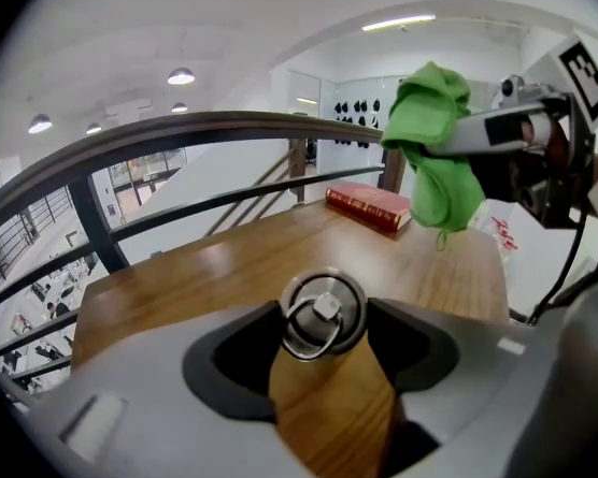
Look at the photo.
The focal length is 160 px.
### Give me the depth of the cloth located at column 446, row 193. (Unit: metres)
Around 0.080 metres.

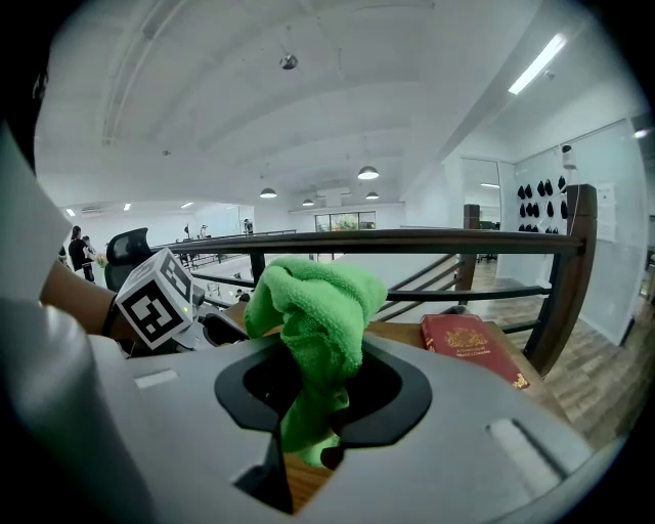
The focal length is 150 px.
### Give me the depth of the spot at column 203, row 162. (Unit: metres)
Around 3.108 metres.

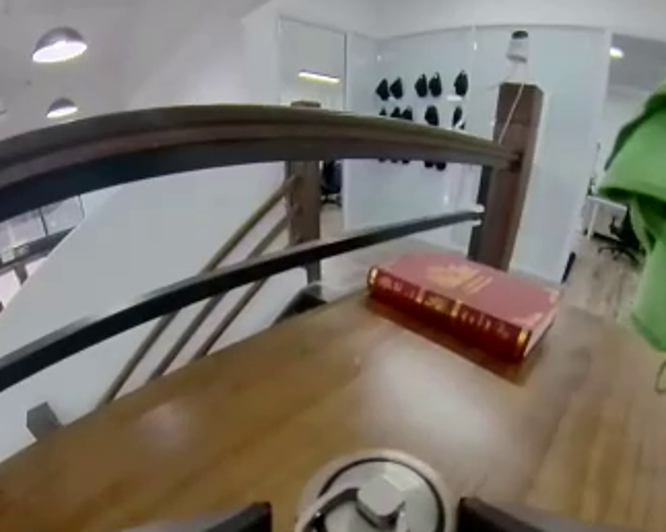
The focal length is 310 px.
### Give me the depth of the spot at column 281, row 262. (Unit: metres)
Around 0.534 metres.

